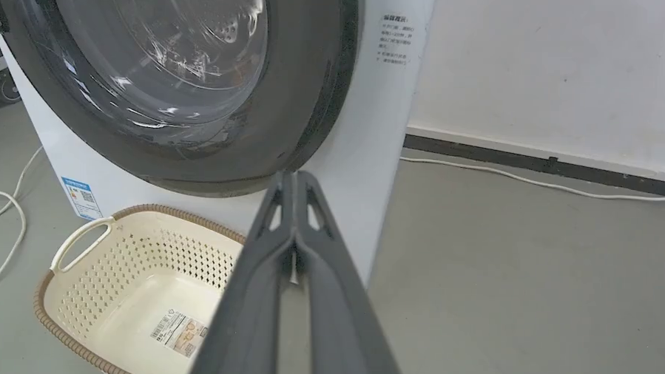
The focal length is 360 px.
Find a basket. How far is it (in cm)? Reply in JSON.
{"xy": [128, 302], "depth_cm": 64.5}
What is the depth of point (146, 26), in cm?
49.4
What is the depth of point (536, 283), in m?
0.68
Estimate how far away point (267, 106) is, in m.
0.41
